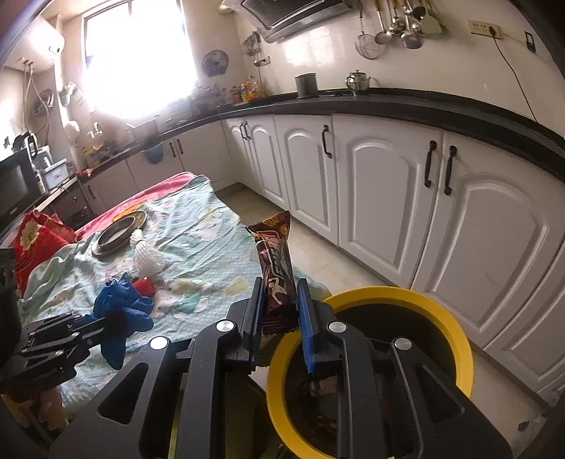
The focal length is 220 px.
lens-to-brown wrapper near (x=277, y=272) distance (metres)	0.117
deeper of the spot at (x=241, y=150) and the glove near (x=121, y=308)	spot at (x=241, y=150)
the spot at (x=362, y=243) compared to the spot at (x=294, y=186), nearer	spot at (x=362, y=243)
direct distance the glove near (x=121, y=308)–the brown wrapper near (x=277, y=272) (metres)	0.131
